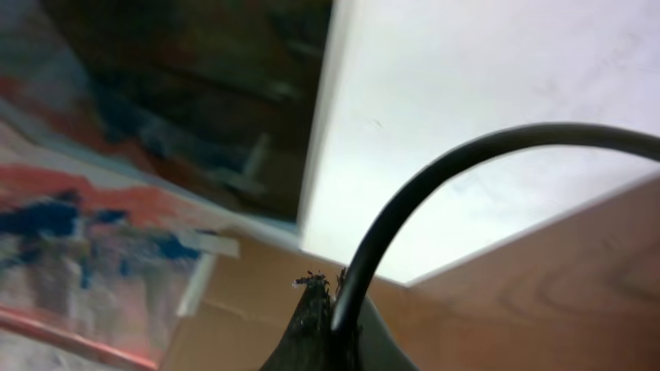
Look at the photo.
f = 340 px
> Distance of the spot at <160, 28> from the lens?
1) 133.1 cm
2) 82.9 cm
1) 133.1 cm
> the depth at the spot at <128, 276>?
1) 96.7 cm
2) 50.6 cm
1) 96.7 cm
> The spot at <466, 103> closer than 60 cm to the lens?
1) Yes
2) No
1) Yes
> Measured from the camera, is the spot at <534, 70> farther than the spot at <200, 339>?
1) No
2) Yes
1) No
> How far off is the spot at <363, 230> from the spot at <200, 339>?
1) 57.0 cm
2) 22.2 cm
3) 13.9 cm
4) 35.6 cm
1) 57.0 cm
> The spot at <363, 230> is how far from the camera?
1) 75.4 cm
2) 162.3 cm
1) 75.4 cm
